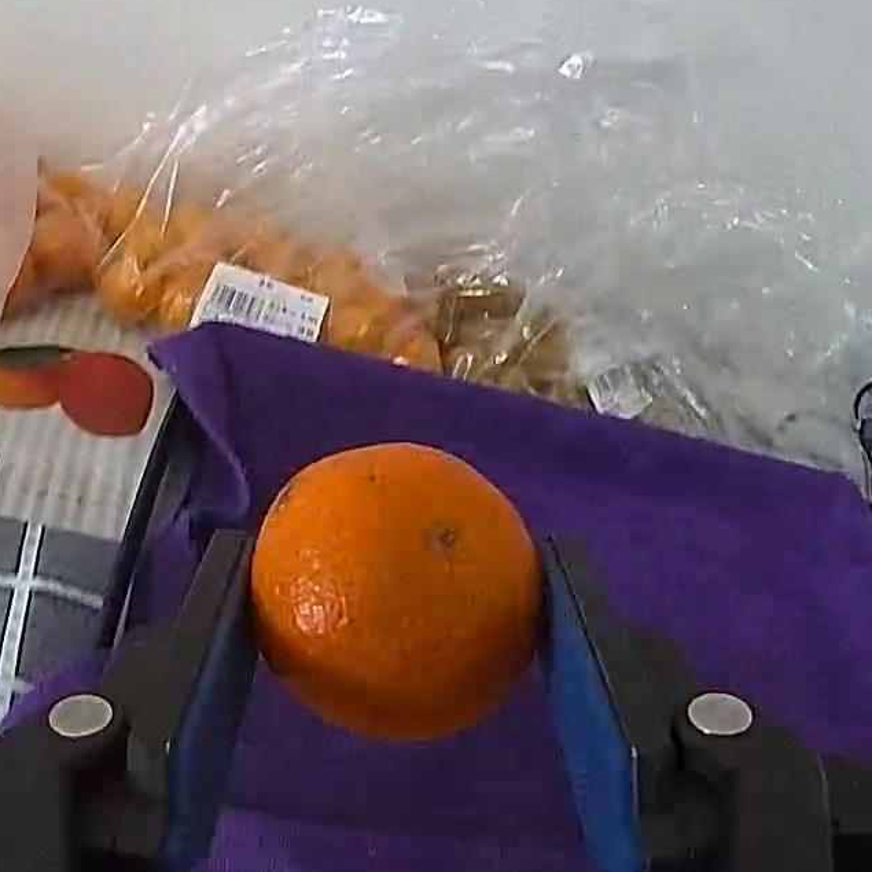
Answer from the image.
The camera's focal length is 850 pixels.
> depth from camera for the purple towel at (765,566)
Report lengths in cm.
I'd say 37.0 cm.
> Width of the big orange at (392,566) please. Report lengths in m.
Something like 0.037 m.
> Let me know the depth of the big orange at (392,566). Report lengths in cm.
Close to 9.9 cm.
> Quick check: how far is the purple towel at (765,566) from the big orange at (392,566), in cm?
It comes to 33.4 cm.
